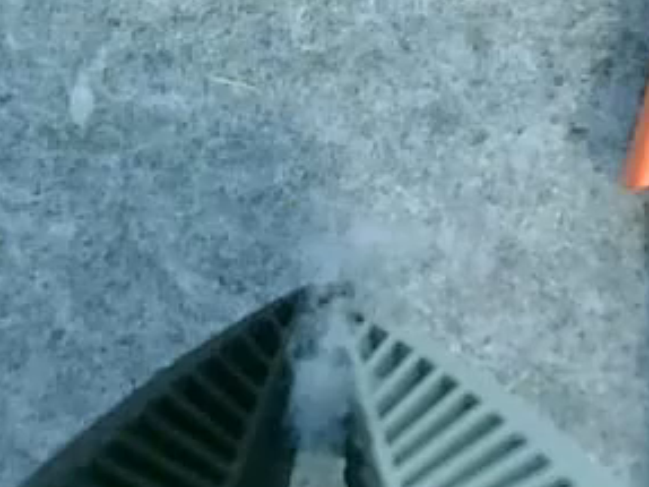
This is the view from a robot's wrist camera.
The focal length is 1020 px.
Estimate the camera's range to the spot at pixel x=213, y=272. Report lengths in m. Answer in a sentence.
=> The depth of the spot at pixel x=213, y=272 is 0.135 metres.
closer to camera: the spot at pixel x=394, y=415 or the spot at pixel x=324, y=343? Answer in a sentence.
=> Comparing the spot at pixel x=394, y=415 and the spot at pixel x=324, y=343, the smaller distance from the camera belongs to the spot at pixel x=394, y=415.
depth of the spot at pixel x=641, y=372
Report lengths in m. Answer in a sentence.
=> Looking through the camera, the spot at pixel x=641, y=372 is about 0.129 metres away.
Please give distance of the spot at pixel x=213, y=272 from the spot at pixel x=641, y=372. Report lengths in m. Answer in a sentence.
=> In the real scene, the spot at pixel x=213, y=272 and the spot at pixel x=641, y=372 are separated by 0.056 metres, point to point.
